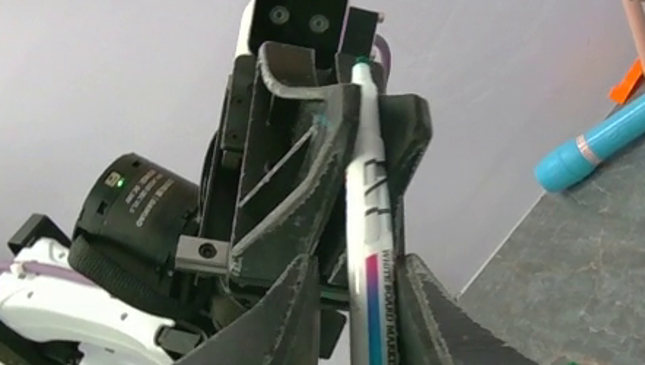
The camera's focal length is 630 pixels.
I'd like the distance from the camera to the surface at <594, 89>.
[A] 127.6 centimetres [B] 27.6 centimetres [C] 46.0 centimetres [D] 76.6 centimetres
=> D
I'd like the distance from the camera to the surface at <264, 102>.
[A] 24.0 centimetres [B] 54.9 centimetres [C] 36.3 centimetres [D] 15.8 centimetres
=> A
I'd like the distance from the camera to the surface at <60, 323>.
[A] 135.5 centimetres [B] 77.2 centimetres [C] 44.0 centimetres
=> C
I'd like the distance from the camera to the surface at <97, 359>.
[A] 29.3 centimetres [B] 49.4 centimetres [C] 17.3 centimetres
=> B
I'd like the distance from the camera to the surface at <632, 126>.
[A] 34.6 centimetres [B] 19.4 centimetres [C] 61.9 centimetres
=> C
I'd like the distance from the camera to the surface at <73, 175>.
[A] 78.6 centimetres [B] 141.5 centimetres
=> A
